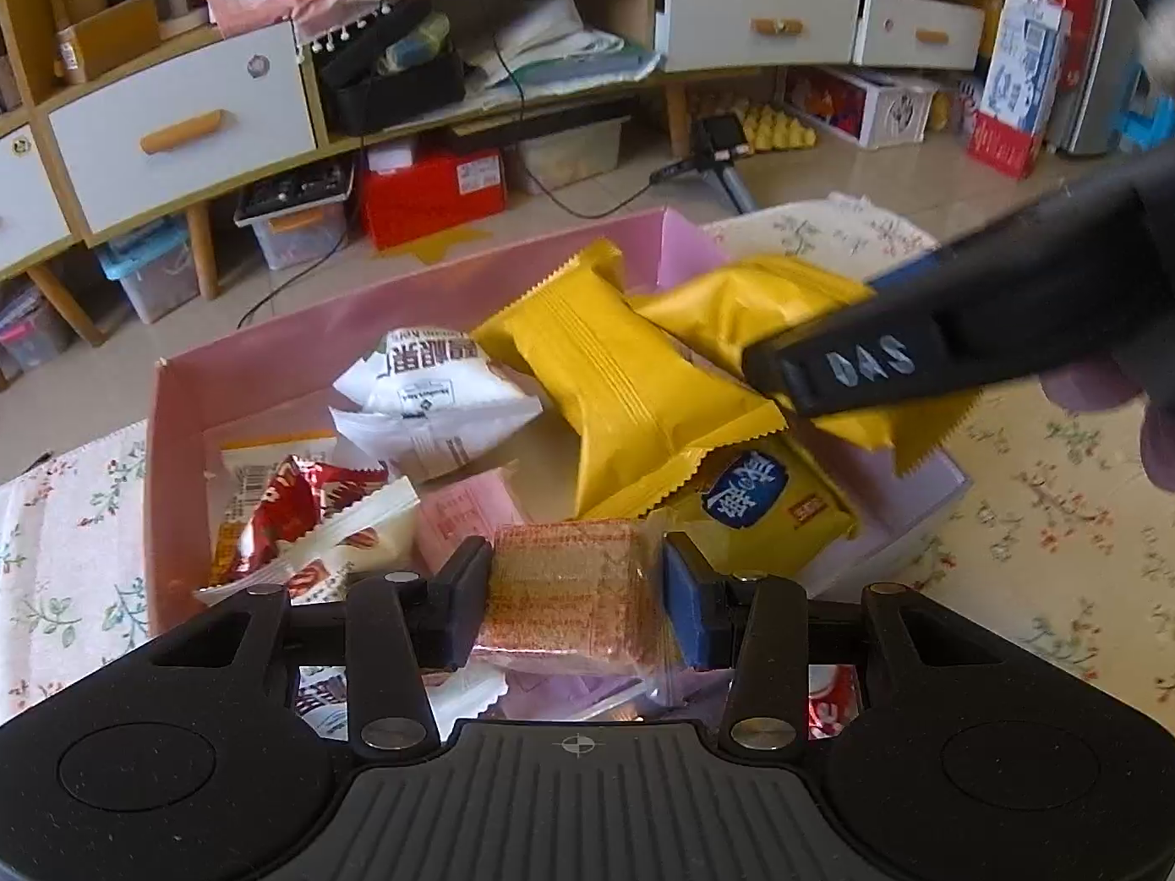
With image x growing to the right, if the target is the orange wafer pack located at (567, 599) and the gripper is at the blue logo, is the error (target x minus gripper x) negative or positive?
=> negative
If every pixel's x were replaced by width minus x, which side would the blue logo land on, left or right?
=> left
